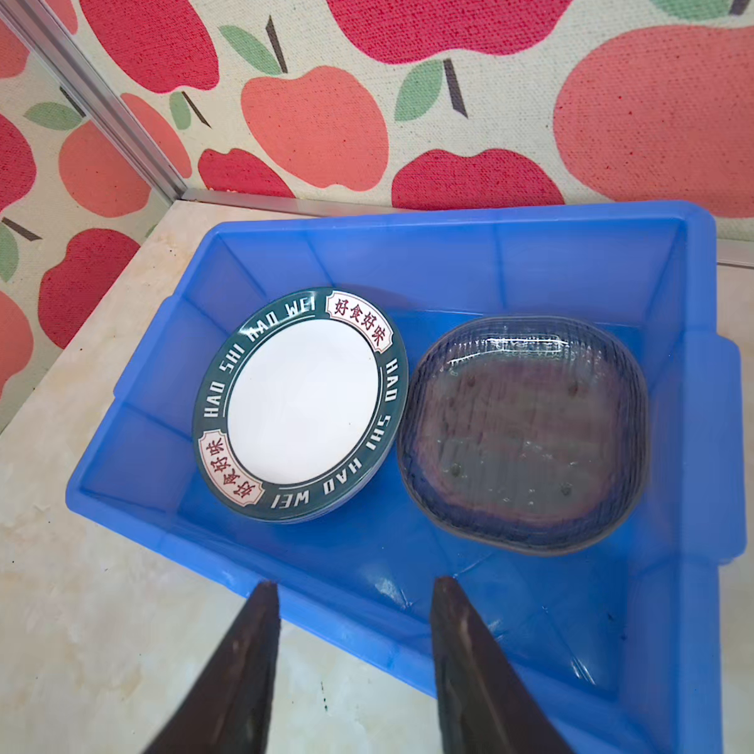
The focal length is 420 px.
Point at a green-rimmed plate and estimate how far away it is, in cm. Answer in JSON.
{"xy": [306, 378], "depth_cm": 35.6}
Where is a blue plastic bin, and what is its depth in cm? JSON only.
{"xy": [604, 619], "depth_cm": 23.0}
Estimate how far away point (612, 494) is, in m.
0.225
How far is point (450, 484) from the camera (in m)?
0.271
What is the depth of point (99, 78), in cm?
56.0
